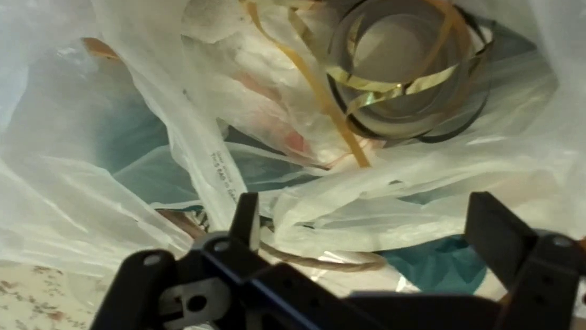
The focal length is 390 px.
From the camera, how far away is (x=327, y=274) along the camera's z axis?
29.8cm

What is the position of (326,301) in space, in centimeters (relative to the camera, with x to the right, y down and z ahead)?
(0.7, 3.0, 8.6)

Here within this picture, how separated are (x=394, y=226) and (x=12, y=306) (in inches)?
39.18

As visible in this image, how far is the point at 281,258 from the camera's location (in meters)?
0.27

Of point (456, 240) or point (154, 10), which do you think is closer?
point (154, 10)

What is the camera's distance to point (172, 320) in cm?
11.2

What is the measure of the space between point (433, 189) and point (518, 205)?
4.5cm

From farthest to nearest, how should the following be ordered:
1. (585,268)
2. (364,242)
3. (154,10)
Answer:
(364,242), (154,10), (585,268)

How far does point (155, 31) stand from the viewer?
0.672 ft

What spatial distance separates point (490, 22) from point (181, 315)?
199 millimetres

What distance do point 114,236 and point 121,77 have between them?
10.4cm

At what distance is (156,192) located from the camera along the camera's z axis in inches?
9.29

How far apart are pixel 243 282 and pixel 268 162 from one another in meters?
0.18

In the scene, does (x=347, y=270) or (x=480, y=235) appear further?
(x=347, y=270)

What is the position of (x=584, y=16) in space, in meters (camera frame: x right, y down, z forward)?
(0.101, -0.052, 0.134)

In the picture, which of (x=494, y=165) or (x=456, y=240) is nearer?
(x=494, y=165)

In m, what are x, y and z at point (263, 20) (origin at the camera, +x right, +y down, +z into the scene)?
(-0.018, -0.089, 0.237)

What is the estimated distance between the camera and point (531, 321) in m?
0.08

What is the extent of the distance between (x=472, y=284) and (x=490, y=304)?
254mm

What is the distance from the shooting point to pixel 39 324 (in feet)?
3.02

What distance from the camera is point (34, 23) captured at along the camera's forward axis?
7.26 inches

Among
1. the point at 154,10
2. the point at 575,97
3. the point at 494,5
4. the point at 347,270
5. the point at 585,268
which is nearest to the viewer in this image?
the point at 585,268

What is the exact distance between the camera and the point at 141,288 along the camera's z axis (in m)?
0.10
